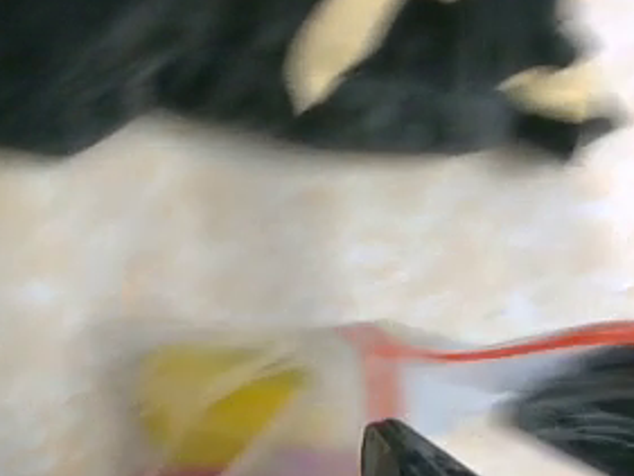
Operator: what depth is the point at (16, 120) at
Reply in plain English.
Robot: 35.9 centimeters from the camera.
Operator: What's the length of the vector from the point at (64, 150) to the point at (614, 422)? Reply in plain English.
Robot: Approximately 25.4 centimeters.
Operator: Depth check: which is nearer the camera, the point at (335, 163) or the point at (10, 104)? Reply in plain English.
Robot: The point at (10, 104).
Operator: Check which of the point at (152, 247) and the point at (614, 422) is farther from the camera. Reply in plain English.
Robot: The point at (152, 247), it's more distant.
Operator: what depth is the point at (508, 271) at
Reply in plain English.
Robot: Its depth is about 53.4 centimeters.
Operator: the depth at the point at (64, 150)? Reply in plain English.
Robot: Its depth is about 37.8 centimeters.
Operator: how far the point at (16, 120) from the point at (335, 163)
Reply in plain English.
Robot: About 19.4 centimeters.
